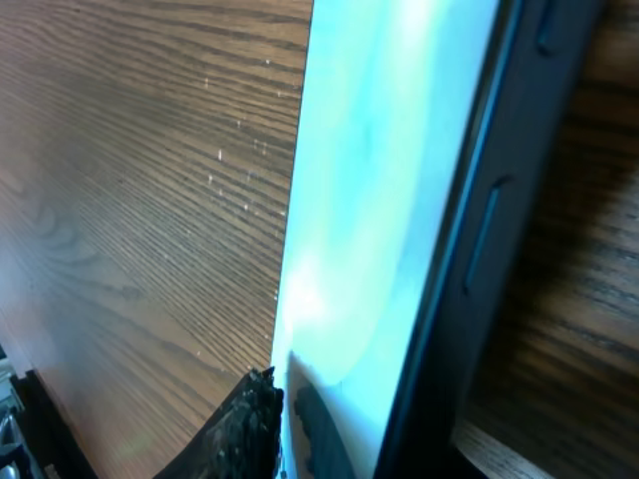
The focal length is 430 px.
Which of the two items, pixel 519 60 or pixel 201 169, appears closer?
pixel 519 60

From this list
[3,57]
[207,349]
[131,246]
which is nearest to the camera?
[207,349]

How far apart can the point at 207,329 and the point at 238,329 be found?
0.073 ft

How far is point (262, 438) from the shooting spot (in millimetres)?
73

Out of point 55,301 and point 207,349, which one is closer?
point 207,349

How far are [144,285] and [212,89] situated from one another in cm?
10.5

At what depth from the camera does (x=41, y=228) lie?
1.012ft

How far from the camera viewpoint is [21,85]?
10.87 inches

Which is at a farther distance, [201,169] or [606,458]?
[201,169]

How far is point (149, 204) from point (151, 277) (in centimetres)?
3.5

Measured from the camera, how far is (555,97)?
6.8cm

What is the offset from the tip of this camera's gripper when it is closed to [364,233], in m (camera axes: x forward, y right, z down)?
(-0.009, 0.006, -0.036)

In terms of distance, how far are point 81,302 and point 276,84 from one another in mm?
225

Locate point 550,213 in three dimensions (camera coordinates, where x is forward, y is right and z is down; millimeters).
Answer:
(74, 41, -5)

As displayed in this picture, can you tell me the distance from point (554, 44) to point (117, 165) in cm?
18.3

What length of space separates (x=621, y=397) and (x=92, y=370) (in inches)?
11.76

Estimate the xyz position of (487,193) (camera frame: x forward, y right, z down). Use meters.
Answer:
(0.071, 0.028, -0.008)

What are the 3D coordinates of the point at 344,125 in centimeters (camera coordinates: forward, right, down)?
(8.8, 0.5, -2.3)

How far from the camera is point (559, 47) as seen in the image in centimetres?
6.5

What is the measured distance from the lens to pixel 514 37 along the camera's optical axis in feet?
0.206

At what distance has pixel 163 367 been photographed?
205 millimetres

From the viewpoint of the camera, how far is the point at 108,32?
0.178 m

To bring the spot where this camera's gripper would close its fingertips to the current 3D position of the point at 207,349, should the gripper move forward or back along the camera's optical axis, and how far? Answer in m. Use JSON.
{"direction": "forward", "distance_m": 0.076}

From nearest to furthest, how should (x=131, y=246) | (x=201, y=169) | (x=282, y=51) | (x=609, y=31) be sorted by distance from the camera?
1. (x=609, y=31)
2. (x=282, y=51)
3. (x=201, y=169)
4. (x=131, y=246)

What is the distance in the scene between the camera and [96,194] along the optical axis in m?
0.222

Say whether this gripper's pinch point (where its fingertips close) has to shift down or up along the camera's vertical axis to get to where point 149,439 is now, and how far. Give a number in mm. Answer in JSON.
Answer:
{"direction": "down", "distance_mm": 74}

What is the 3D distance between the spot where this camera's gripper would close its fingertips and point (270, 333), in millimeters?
48
